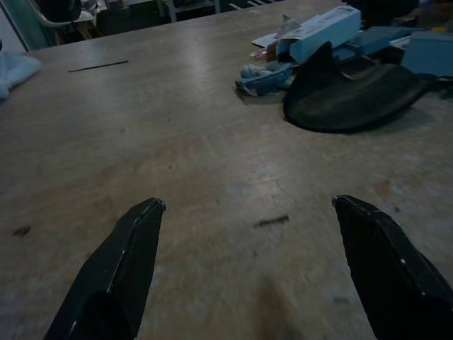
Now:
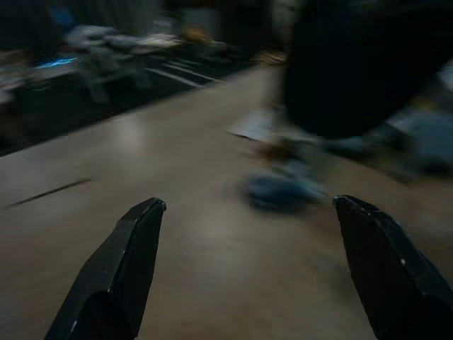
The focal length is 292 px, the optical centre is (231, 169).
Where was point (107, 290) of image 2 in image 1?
on the gripper
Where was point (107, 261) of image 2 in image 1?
on the gripper
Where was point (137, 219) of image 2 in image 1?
on the gripper
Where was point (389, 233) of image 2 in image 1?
on the gripper
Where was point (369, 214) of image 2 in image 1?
on the gripper
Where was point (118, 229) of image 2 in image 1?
on the gripper
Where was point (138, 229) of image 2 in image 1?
on the gripper
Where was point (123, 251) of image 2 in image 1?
on the gripper
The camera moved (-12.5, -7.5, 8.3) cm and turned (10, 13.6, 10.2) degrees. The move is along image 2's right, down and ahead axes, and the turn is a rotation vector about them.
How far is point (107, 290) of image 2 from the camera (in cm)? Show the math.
Same point in image 1: it moves with the camera, so can't triangulate
Depth ~ 6.3 cm
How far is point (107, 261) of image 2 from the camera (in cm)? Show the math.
Same point in image 1: it moves with the camera, so can't triangulate
Depth ~ 7.0 cm
